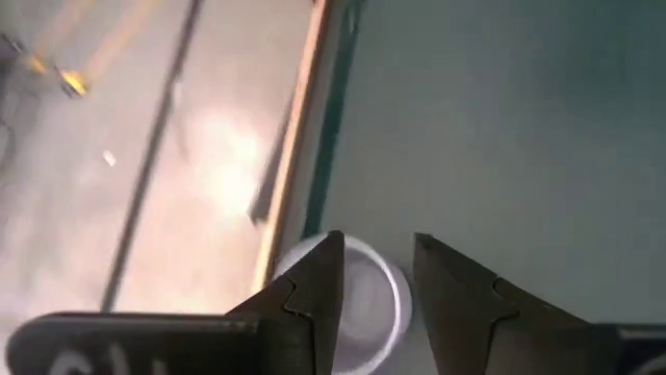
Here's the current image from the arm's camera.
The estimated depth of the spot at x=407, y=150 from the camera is 0.33 metres.
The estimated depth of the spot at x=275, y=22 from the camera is 1.62 metres.
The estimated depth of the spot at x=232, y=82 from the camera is 1.62 metres.
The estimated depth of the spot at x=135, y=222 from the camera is 1.58 metres.
